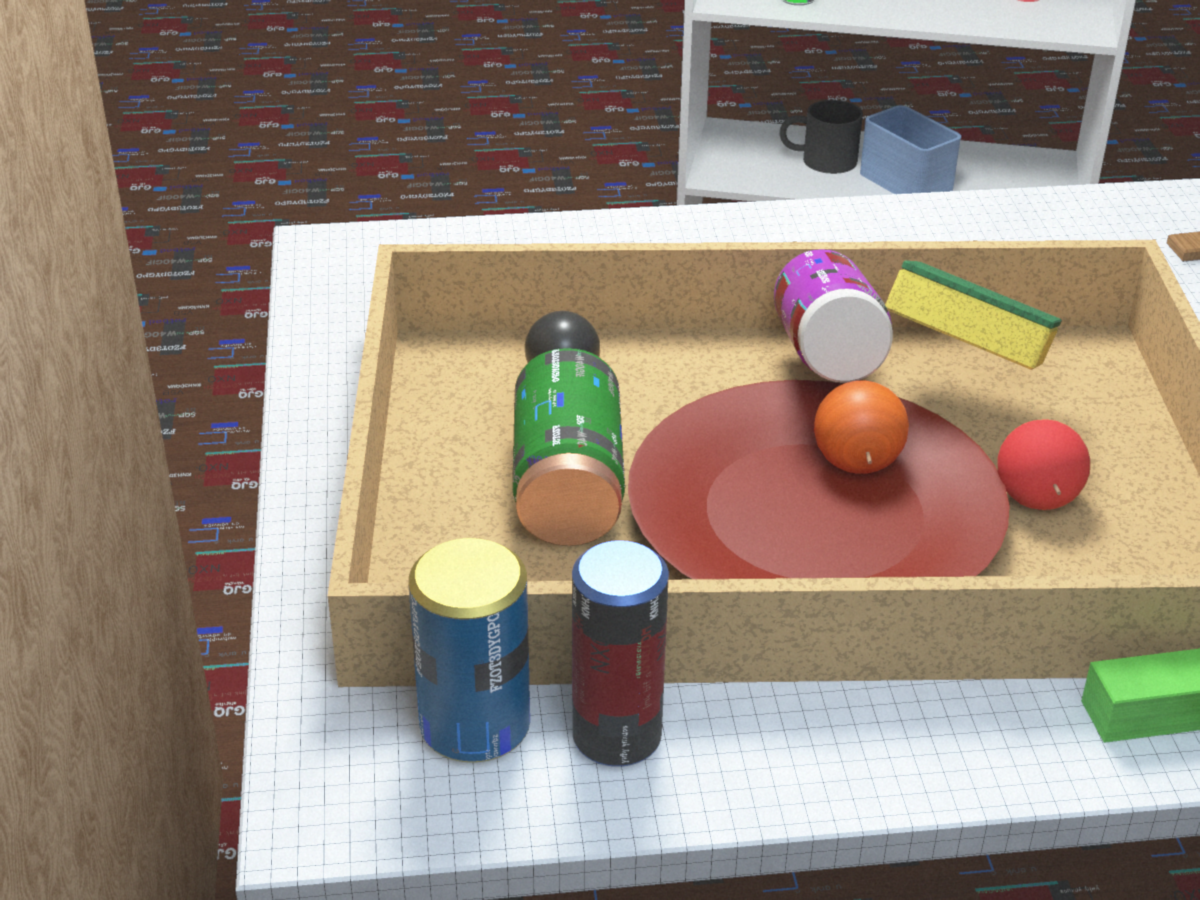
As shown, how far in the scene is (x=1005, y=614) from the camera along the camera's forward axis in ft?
3.46

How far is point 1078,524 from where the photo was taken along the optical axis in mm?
1202

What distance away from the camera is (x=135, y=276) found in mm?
2753

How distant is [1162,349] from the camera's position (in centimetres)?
131.9

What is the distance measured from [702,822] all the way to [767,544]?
0.787ft

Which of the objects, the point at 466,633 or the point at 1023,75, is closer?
the point at 466,633

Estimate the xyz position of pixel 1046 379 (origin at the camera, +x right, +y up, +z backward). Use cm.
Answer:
(33.9, 5.4, -133.8)

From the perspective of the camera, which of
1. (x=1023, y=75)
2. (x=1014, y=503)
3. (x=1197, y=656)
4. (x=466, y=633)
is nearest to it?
(x=466, y=633)

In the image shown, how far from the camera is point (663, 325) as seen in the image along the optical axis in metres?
1.39

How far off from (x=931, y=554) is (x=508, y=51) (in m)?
2.44

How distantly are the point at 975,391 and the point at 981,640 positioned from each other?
0.31 metres

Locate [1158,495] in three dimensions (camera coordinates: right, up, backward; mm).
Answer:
(389, -32, -1227)

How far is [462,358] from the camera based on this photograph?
1.35 m

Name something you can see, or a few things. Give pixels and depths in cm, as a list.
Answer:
- sponge (973, 314): 122.0 cm
- jar (568, 447): 114.5 cm

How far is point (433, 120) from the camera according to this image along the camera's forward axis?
3.18 meters

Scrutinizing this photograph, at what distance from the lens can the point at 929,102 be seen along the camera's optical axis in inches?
128.16

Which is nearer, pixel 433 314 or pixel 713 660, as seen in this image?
pixel 713 660

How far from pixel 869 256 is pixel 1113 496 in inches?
10.54
